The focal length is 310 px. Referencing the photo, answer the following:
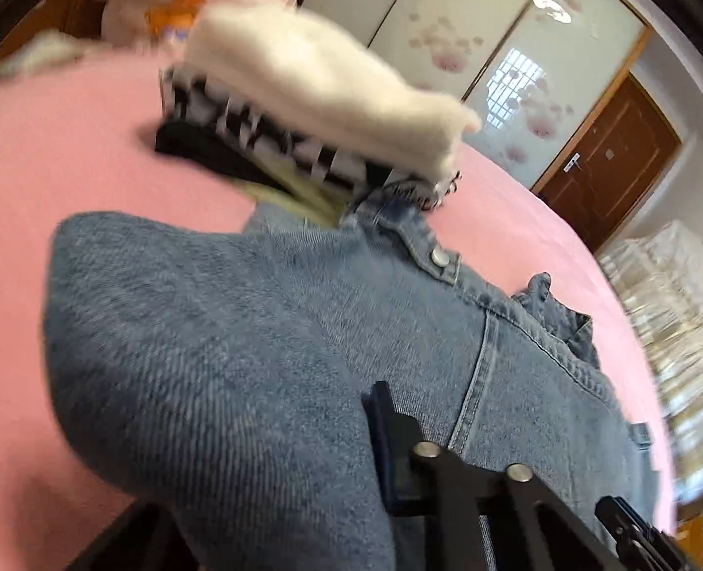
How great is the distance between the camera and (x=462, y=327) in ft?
0.63

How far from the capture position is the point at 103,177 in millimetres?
171

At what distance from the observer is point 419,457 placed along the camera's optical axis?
0.235ft

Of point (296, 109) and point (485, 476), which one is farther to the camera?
point (296, 109)

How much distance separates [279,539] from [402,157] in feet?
0.75

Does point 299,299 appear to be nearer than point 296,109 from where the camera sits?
Yes

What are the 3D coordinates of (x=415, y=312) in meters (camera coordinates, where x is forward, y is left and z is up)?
(0.183, -0.039, -0.016)

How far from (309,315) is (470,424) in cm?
9.9

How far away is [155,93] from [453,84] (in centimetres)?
182.1

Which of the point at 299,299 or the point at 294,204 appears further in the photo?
the point at 294,204

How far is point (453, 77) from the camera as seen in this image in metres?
1.51

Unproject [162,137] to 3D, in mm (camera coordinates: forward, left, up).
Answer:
(222, 173, 144)

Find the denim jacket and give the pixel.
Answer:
(225, 355)

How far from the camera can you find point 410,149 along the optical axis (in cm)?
20.4

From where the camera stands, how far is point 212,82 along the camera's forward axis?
0.650ft

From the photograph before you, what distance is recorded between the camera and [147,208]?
6.81 inches

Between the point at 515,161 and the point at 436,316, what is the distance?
6.562 ft

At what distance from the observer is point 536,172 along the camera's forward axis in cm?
166.2
